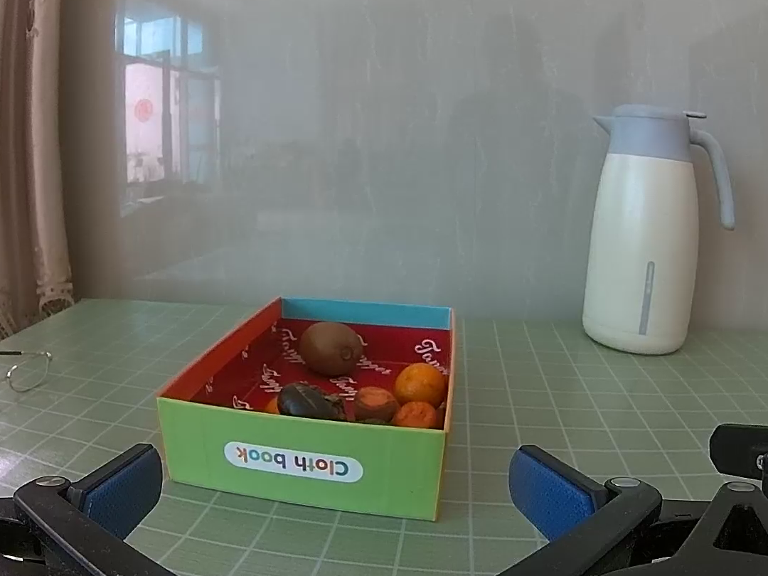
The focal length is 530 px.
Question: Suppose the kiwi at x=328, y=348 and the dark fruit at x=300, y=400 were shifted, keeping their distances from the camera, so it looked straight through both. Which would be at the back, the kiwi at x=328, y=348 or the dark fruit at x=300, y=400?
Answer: the kiwi

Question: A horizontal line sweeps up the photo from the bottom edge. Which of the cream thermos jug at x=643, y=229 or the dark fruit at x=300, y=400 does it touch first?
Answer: the dark fruit

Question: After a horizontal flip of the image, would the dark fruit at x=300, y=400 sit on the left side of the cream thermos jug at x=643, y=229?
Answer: no

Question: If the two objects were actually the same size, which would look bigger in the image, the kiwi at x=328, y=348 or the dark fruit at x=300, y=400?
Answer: the dark fruit

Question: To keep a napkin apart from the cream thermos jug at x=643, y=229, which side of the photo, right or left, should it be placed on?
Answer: left

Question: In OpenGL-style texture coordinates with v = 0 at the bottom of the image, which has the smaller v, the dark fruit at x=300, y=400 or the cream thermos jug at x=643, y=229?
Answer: the dark fruit

